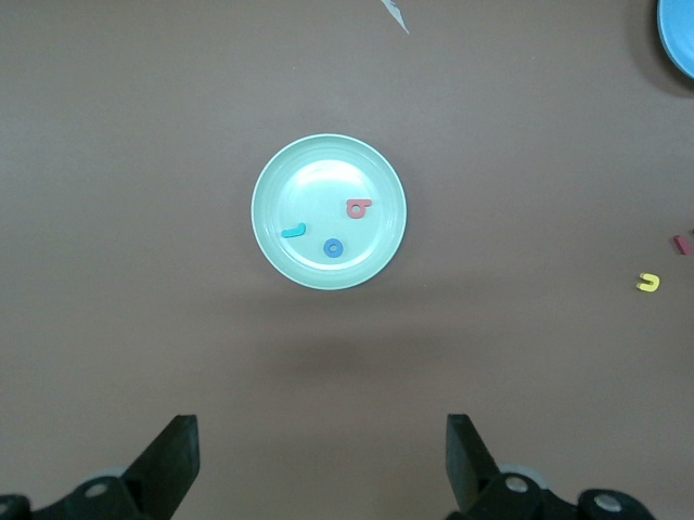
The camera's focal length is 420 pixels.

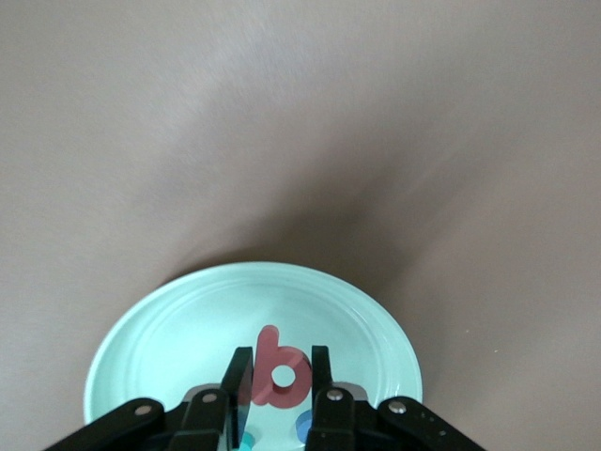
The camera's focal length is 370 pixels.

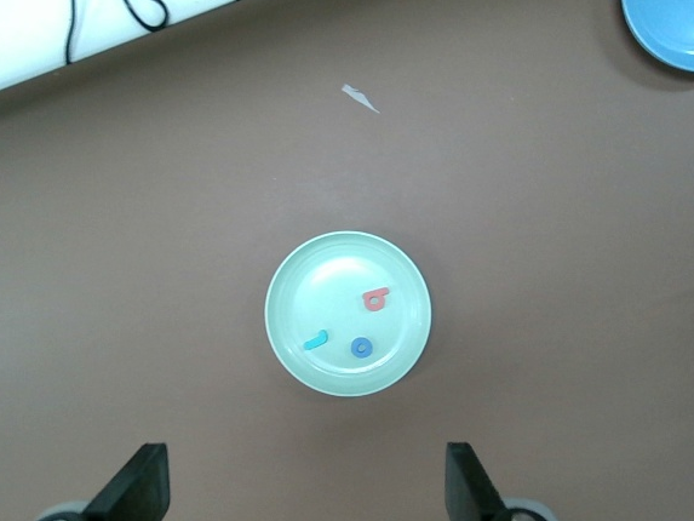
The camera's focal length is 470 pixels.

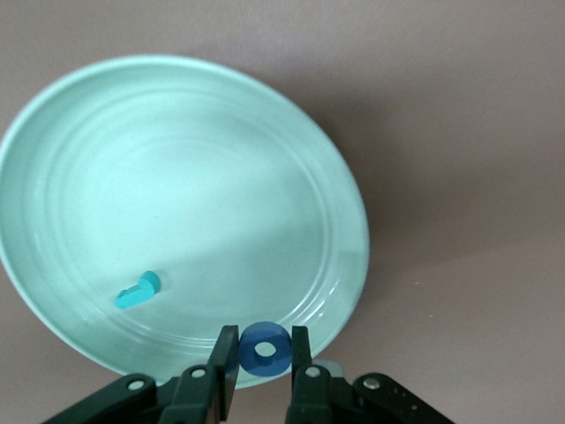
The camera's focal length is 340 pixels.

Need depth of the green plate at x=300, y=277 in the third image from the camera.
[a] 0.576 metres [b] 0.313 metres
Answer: [a] 0.576 metres
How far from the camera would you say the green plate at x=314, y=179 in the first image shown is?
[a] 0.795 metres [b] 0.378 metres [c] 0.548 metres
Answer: [c] 0.548 metres
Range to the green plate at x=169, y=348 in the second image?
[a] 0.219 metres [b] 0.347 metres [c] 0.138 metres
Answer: [a] 0.219 metres
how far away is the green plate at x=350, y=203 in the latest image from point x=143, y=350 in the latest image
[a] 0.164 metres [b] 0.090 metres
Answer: [a] 0.164 metres
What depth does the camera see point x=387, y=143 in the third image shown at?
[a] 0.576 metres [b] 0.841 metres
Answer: [a] 0.576 metres
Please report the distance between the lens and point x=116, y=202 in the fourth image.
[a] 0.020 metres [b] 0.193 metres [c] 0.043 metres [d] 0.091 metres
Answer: [b] 0.193 metres
